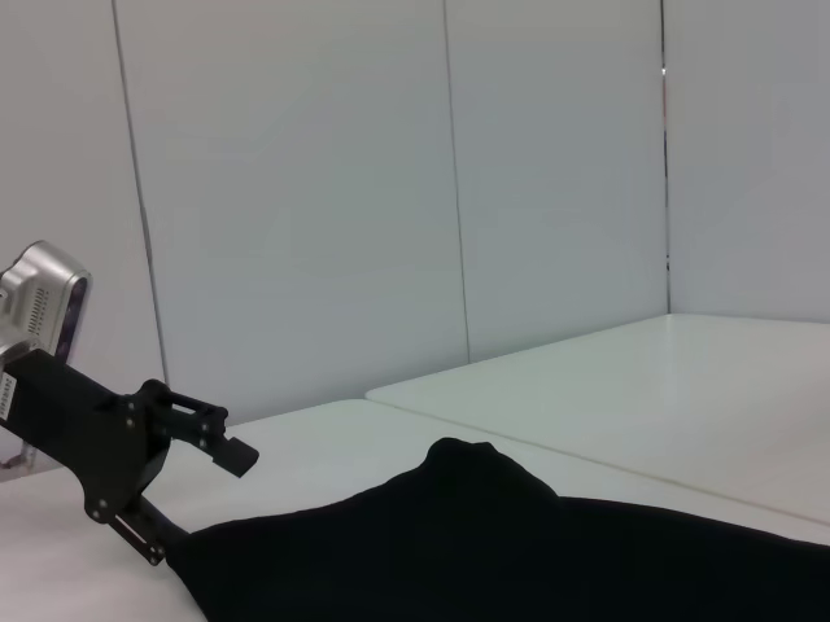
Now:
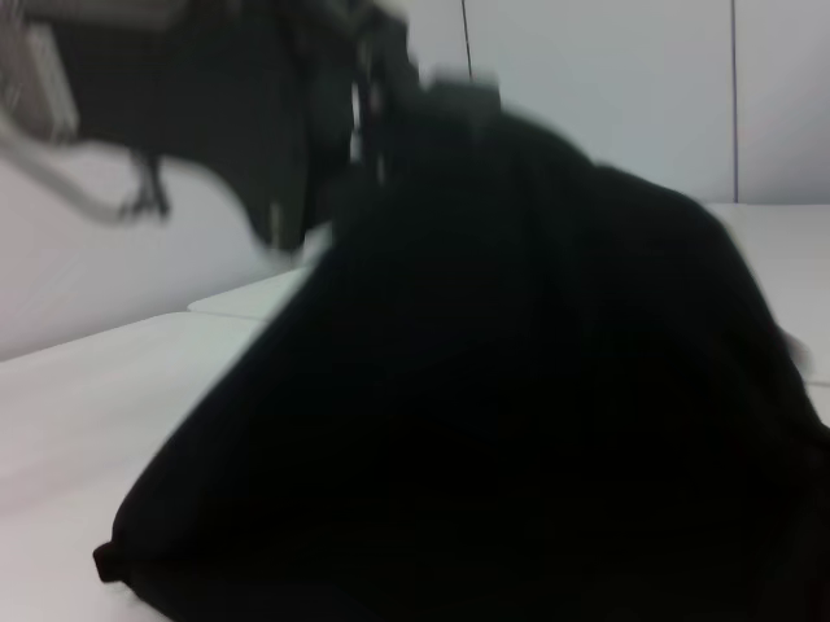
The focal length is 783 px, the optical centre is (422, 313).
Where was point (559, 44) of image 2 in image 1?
[767, 150]
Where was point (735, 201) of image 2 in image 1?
out of view
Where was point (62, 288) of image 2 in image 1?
[255, 368]
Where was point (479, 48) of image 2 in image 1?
[676, 150]
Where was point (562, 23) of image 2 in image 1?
[771, 130]
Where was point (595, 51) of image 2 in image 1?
[808, 159]
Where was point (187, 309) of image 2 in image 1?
[363, 396]
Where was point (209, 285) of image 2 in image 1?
[386, 374]
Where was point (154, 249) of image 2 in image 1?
[341, 336]
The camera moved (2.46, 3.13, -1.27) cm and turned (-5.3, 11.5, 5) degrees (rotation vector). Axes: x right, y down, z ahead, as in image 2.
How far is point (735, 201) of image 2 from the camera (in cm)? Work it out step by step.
Same point in image 1: out of view, so can't triangulate
Depth ≈ 102.7 cm
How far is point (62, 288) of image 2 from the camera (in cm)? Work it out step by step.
Same point in image 1: (255, 368)
Lens distortion: small
Corrected for the turn = (255, 368) rotated by (5.3, -11.5, -5) degrees = (85, 319)
Parallax in y = 319 - 288 = 31 px
Pixels from centre = 319 - 313 = 6 px
Depth = (focal length · move down - pixels from centre · move ahead) / parallax = (783 · 3.13 - 6 · (-1.27)) / 31 = (2450.79 - (-7.62)) / 31 = 2458.41 / 31 = 79.3 cm
